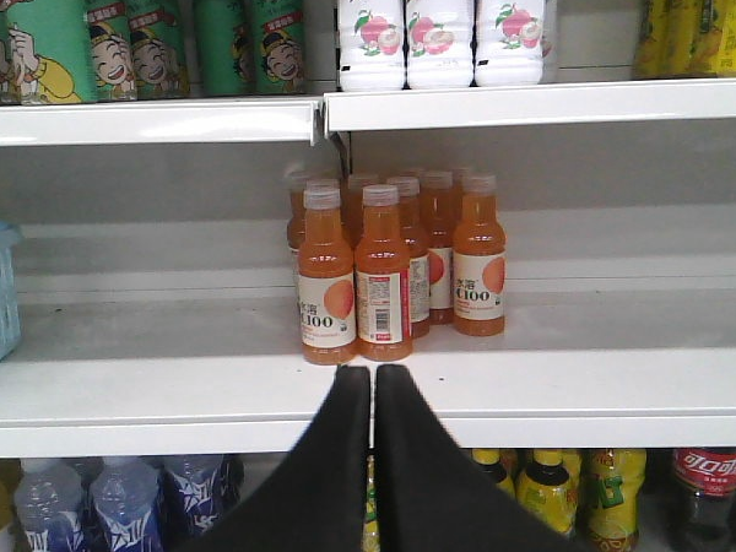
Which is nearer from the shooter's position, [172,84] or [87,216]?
[172,84]

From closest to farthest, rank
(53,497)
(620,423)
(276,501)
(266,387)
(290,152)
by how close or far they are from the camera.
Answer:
(276,501), (620,423), (266,387), (53,497), (290,152)

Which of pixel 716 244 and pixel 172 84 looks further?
pixel 716 244

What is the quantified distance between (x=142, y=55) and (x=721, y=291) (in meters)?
0.823

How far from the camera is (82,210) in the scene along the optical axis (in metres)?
0.880

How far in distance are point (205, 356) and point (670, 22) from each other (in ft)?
2.188

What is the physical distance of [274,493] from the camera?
74mm

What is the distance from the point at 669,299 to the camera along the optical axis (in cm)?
84.3

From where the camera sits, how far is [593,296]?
0.870m

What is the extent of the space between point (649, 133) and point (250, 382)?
61.8 centimetres

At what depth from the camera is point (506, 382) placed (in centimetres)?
63.8

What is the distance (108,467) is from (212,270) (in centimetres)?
30.5

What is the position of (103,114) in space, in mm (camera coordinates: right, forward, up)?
(-213, 491, 130)

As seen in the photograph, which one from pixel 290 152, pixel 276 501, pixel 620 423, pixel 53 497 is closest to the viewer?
pixel 276 501

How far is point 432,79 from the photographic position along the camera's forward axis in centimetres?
56.5

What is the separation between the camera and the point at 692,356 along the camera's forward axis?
68.0 centimetres

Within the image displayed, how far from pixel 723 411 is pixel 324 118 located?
1.488 feet

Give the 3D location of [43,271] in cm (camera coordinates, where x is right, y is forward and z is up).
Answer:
(-48.0, 90.7, 0.7)

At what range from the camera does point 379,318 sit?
67.6 cm

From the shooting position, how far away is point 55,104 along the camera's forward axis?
531 millimetres

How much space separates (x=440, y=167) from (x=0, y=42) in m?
0.535

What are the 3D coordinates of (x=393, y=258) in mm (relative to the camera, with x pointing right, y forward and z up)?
(27, 661, 19)

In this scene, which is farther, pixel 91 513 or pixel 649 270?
pixel 649 270
